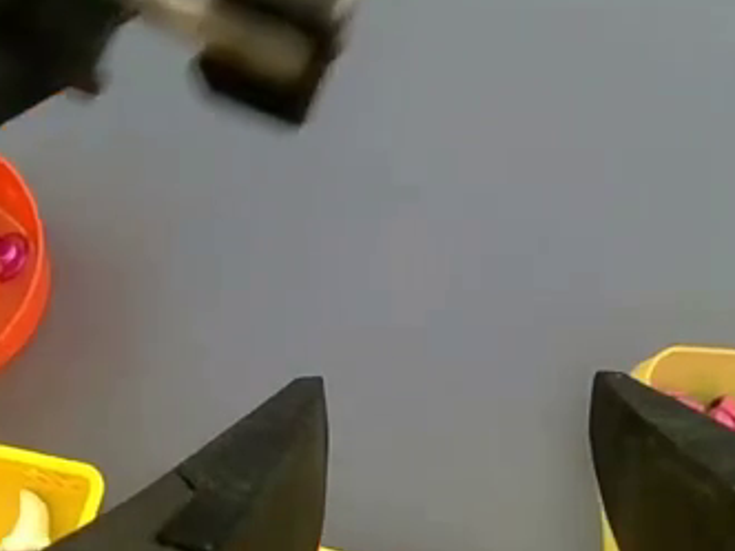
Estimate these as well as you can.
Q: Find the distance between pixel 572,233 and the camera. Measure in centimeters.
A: ~38.0 cm.
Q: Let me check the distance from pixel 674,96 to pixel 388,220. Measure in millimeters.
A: ~191 mm.
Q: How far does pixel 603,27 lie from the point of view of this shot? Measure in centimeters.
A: ~42.7 cm.
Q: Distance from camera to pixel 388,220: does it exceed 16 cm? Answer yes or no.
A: Yes.
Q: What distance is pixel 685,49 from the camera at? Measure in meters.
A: ~0.428 m.
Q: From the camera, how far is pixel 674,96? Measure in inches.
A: ~16.4 in.
